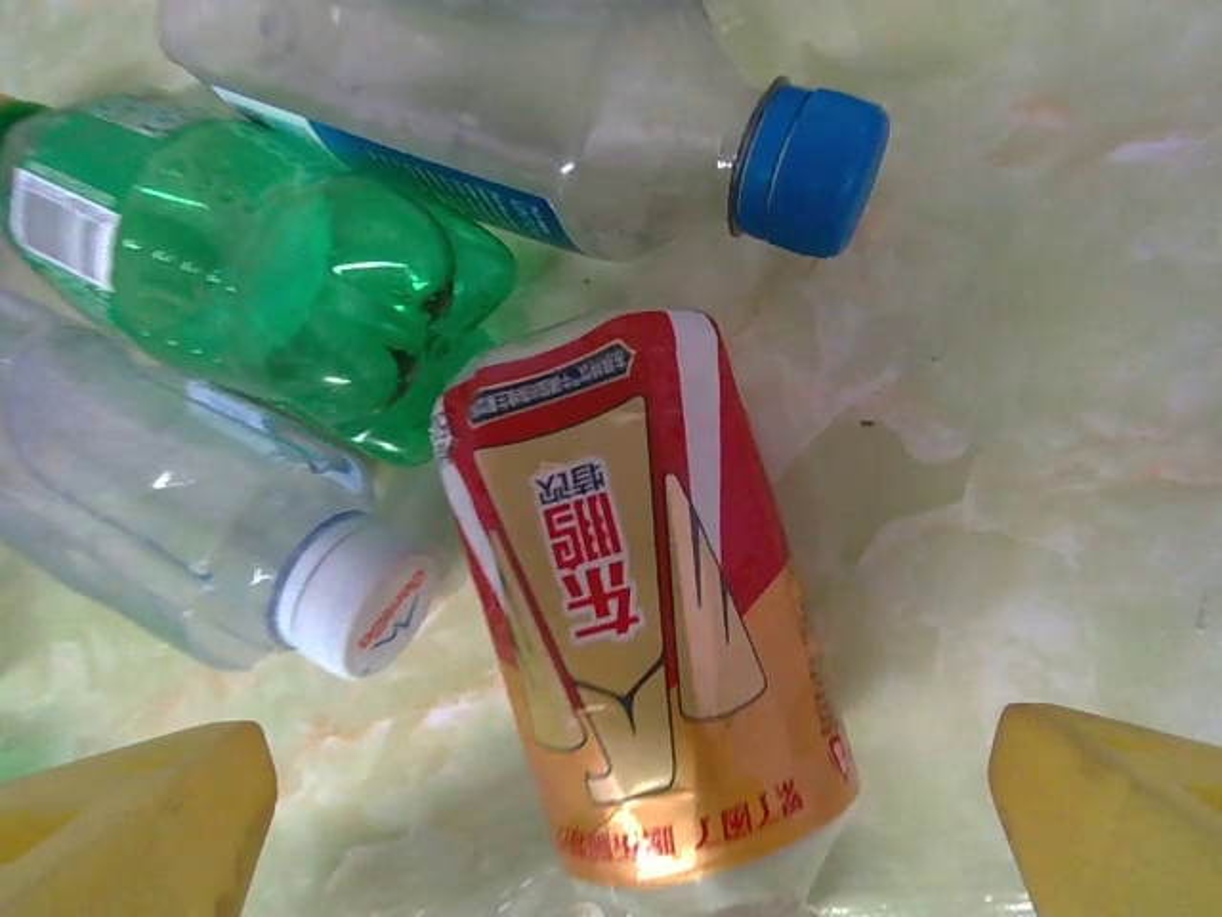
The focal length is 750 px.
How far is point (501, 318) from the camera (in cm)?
19.2
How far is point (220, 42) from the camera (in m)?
0.16
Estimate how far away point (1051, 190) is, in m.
0.16
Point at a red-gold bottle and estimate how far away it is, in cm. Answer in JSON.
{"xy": [640, 612], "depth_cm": 11.8}
